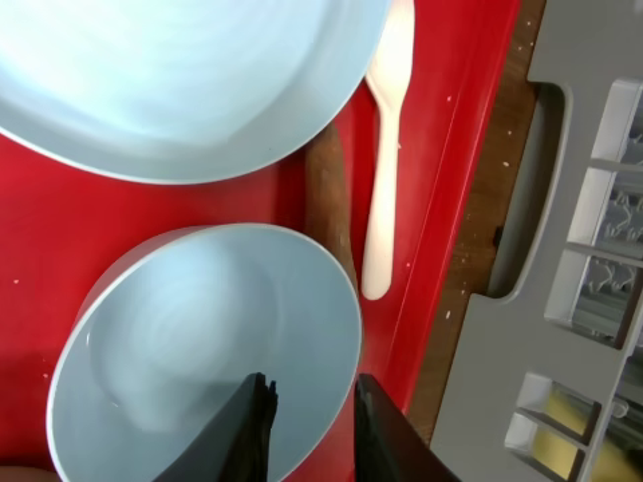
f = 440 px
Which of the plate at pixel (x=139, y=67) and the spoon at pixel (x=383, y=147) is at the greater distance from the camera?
spoon
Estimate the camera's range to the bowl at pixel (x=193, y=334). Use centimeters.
19.4
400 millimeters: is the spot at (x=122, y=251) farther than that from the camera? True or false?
False.
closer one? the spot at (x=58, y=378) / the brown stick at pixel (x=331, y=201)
spot at (x=58, y=378)
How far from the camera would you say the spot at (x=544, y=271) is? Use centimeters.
27.9
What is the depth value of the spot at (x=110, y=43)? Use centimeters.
14.8
